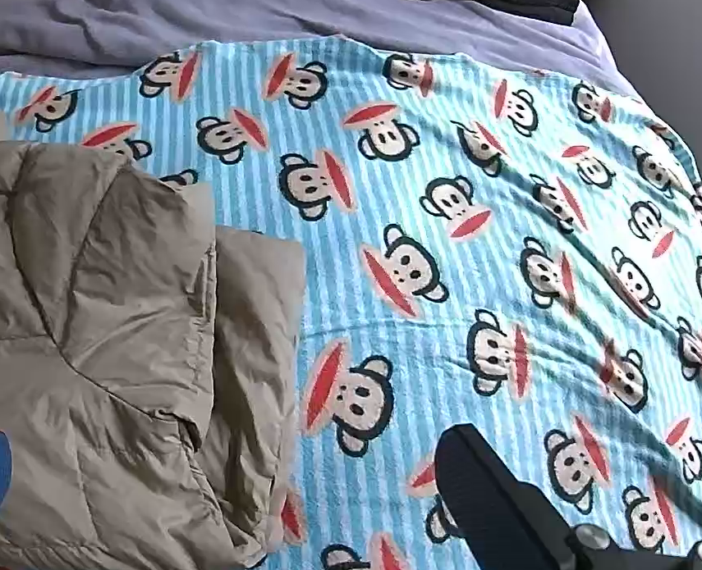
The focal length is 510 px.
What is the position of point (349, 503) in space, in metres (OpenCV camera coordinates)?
(0.005, 0.157, 0.344)

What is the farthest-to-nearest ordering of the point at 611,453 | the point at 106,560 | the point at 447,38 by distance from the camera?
the point at 447,38 > the point at 611,453 > the point at 106,560

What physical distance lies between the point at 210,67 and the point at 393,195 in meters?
0.26

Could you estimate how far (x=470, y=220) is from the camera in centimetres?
50.3

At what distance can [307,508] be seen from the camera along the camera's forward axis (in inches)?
13.30

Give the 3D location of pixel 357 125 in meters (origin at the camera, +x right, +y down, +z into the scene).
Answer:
(0.012, -0.167, 0.519)

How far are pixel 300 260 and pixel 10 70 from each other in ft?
1.67

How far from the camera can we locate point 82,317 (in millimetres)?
259

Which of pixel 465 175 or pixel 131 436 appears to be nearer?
pixel 131 436

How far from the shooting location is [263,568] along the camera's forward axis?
12.15 inches

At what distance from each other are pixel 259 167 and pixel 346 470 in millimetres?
290

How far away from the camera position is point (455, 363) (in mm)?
418

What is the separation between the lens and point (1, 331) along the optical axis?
24.5 cm

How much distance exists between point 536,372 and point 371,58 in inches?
15.46

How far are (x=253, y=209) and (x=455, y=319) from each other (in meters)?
0.20

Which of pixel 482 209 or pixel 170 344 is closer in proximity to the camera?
pixel 170 344

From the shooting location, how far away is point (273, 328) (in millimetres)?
313

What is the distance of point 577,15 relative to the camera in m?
0.81

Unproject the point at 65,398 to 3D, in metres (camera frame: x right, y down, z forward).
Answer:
(-0.153, 0.064, 0.238)

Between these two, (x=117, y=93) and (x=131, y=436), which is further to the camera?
(x=117, y=93)

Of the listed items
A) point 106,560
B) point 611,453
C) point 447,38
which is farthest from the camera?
point 447,38

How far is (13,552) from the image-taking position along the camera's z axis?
7.83 inches

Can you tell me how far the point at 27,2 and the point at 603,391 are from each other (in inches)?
35.51
